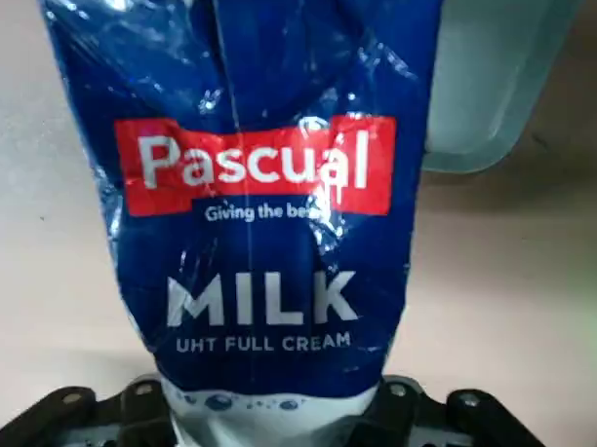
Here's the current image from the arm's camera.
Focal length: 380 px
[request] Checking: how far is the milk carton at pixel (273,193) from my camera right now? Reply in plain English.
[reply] The milk carton at pixel (273,193) has a depth from the camera of 7.1 cm.
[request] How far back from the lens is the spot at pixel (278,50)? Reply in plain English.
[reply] The camera is separated from the spot at pixel (278,50) by 6.3 cm.
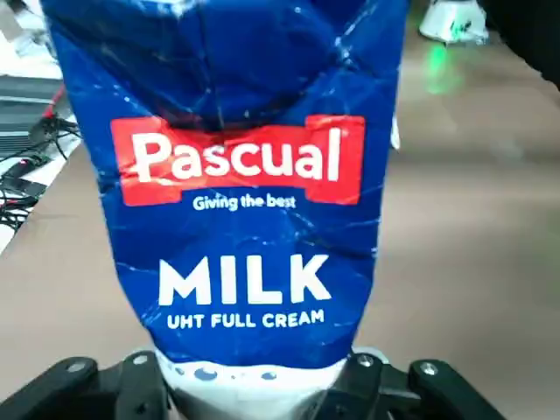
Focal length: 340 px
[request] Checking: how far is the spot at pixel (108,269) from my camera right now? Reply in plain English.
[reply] The spot at pixel (108,269) has a depth from the camera of 52.9 cm.
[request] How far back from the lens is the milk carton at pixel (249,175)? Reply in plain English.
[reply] The camera is separated from the milk carton at pixel (249,175) by 6.9 cm.
